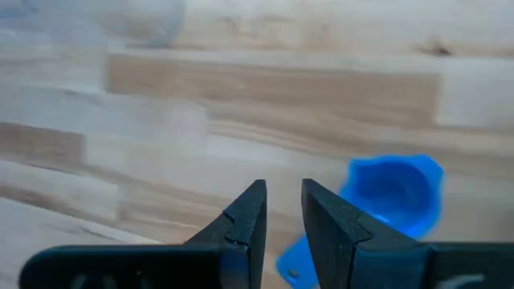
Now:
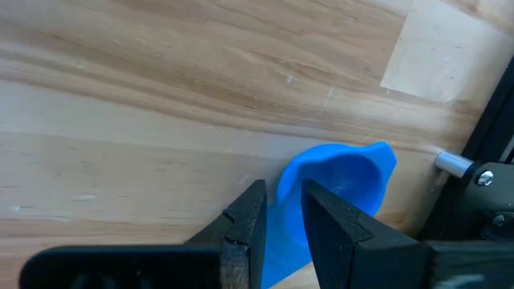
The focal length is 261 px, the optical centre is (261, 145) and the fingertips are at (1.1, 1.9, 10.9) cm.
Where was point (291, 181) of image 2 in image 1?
[350, 187]
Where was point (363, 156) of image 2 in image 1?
[410, 165]
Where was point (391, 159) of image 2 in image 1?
[436, 168]
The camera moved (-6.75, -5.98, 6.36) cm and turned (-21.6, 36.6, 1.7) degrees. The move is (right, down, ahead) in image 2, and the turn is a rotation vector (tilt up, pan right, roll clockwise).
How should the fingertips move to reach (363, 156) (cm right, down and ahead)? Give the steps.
Match in image 1: (410, 165)
Lens distortion: small
Corrected for the turn = (410, 165) rotated by (21.6, -36.6, -1.7) degrees = (229, 63)
Parallax in x = 229 - 363 = -134 px
Pixels from centre = 229 - 261 = -32 px
Depth = (focal length · move right - pixels from centre · move ahead) / parallax = (261 · (-6.75) - (-32) · 6.36) / (-134) = (-1761.75 - (-203.52)) / (-134) = -1558.23 / (-134) = 11.6 cm
Right of the camera = (x - centre x) · depth / focal length = (363 - 261) · 11.6 / 261 = 4.5 cm
Down from the camera = (y - centre y) · depth / focal length = (156 - 145) · 11.6 / 261 = 0.5 cm
From the fingertips = (right, down, depth) - fingertips = (4.5, 0.5, 11.6) - (1.1, 1.9, 10.9) = (3.4, -1.4, 0.7) cm
Between the fingers? maybe
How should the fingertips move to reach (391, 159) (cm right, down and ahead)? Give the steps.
Match in image 1: (436, 168)
Lens distortion: small
Corrected for the turn = (436, 168) rotated by (21.6, -36.6, -1.7) degrees = (249, 66)
Parallax in x = 249 - 391 = -142 px
Pixels from centre = 249 - 261 = -12 px
Depth = (focal length · move right - pixels from centre · move ahead) / parallax = (261 · (-6.75) - (-12) · 6.36) / (-142) = (-1761.75 - (-76.32)) / (-142) = -1685.43 / (-142) = 11.9 cm
Right of the camera = (x - centre x) · depth / focal length = (391 - 261) · 11.9 / 261 = 5.9 cm
Down from the camera = (y - centre y) · depth / focal length = (159 - 145) · 11.9 / 261 = 0.6 cm
From the fingertips = (right, down, depth) - fingertips = (5.9, 0.6, 11.9) - (1.1, 1.9, 10.9) = (4.8, -1.3, 1.0) cm
Between the fingers? maybe
